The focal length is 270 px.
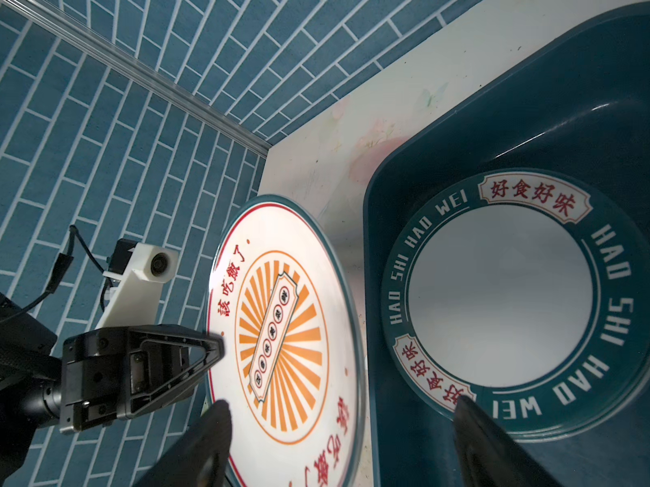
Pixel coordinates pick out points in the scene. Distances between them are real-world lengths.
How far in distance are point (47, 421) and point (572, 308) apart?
0.396m

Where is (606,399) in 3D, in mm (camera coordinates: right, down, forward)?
(149, 77, 135)

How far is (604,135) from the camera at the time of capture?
216 millimetres

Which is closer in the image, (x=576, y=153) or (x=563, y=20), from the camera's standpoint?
(x=576, y=153)

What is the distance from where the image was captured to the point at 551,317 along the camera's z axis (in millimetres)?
172

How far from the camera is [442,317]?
0.746ft

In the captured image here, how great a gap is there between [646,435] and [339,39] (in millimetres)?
591

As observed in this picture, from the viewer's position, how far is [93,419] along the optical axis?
0.611 ft

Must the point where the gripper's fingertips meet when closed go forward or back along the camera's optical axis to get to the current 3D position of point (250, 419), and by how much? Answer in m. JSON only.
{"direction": "forward", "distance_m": 0.096}

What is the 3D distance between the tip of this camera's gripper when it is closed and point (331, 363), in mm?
40

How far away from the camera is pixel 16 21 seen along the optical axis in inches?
22.39

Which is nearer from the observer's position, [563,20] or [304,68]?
[563,20]

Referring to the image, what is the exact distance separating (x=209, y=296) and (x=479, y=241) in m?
0.228

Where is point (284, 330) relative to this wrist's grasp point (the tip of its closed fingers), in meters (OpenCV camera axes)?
(-0.028, -0.003, 0.078)

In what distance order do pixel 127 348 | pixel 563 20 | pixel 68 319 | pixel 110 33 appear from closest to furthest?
1. pixel 127 348
2. pixel 563 20
3. pixel 68 319
4. pixel 110 33

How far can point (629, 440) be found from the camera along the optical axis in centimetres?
16.1

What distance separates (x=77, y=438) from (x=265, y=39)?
81.8 cm

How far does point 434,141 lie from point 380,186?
0.228 feet

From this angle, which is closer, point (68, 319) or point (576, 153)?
point (576, 153)

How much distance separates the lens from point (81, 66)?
2.043 ft

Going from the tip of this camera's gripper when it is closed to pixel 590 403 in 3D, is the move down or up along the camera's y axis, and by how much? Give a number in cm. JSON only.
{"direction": "down", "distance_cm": 2.7}

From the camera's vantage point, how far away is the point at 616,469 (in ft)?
0.525

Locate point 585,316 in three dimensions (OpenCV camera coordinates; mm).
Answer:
(158, 41, 157)

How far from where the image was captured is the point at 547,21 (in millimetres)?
291

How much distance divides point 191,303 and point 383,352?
61.1 centimetres

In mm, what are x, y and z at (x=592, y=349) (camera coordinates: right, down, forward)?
(154, 57, 148)

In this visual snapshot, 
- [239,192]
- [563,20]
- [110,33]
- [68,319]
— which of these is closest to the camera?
[563,20]
